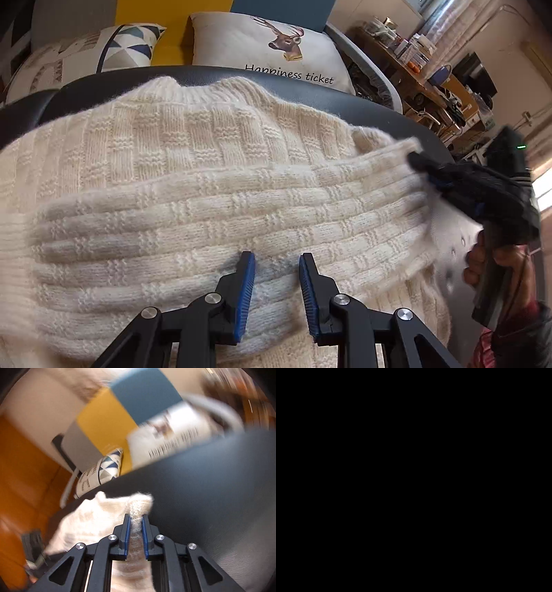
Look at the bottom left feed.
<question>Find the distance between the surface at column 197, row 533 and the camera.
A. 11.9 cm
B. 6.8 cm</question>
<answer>A</answer>
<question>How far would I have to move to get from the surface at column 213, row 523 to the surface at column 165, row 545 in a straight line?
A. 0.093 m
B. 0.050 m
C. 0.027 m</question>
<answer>A</answer>
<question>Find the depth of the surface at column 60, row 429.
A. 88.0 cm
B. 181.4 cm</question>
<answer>A</answer>
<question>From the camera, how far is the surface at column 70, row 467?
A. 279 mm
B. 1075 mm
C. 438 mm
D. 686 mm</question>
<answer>B</answer>
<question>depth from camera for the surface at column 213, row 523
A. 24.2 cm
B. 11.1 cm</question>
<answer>B</answer>
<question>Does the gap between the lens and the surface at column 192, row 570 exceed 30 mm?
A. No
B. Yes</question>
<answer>B</answer>
